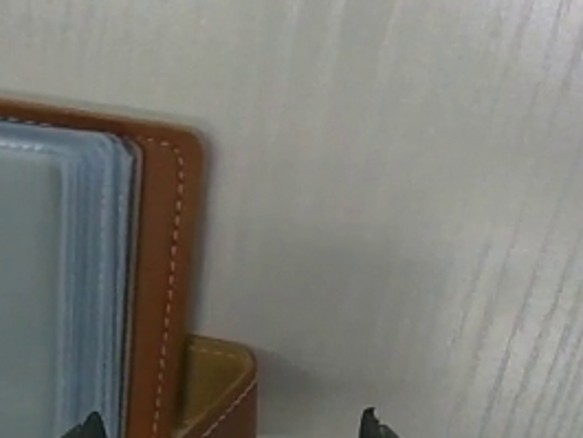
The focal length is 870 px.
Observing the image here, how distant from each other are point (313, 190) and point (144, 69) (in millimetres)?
38

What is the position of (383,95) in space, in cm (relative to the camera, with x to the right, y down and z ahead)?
(1.7, -2.2, 16.1)

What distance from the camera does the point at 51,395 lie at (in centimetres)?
16.4

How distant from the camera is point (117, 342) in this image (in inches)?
6.46

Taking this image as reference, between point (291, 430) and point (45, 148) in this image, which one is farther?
point (291, 430)

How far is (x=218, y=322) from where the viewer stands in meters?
0.173

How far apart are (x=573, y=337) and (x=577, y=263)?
0.015 m

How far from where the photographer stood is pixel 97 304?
0.528 ft

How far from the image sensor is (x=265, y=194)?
166 mm

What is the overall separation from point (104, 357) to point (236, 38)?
0.211 ft

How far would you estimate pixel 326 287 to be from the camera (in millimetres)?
170

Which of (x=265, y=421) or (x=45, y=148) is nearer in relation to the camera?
(x=45, y=148)

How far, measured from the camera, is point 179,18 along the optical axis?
160mm

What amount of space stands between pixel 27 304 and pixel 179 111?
4.6cm

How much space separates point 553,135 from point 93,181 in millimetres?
83

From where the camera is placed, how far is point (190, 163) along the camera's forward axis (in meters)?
0.162

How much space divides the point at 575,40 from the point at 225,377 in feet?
0.293

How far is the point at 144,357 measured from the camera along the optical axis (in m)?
0.167

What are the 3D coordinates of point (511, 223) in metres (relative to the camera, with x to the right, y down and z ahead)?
(0.041, 0.001, 0.165)

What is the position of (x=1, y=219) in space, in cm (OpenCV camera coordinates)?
(-5.3, 0.0, 15.6)
